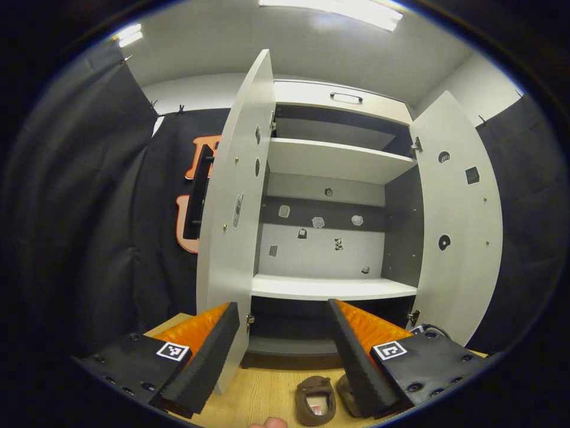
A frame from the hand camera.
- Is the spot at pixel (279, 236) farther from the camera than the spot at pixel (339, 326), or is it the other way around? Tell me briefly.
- The spot at pixel (279, 236) lies farther out.
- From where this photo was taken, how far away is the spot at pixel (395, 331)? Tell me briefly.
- Looks like 0.080 metres.
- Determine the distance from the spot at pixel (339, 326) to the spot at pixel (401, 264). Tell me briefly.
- That's roughly 0.610 metres.
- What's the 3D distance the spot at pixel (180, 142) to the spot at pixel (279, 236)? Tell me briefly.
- ~0.884 metres
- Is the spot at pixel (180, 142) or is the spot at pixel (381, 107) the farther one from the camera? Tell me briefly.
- The spot at pixel (180, 142), I'd say.
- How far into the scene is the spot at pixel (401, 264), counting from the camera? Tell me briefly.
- About 0.563 metres.
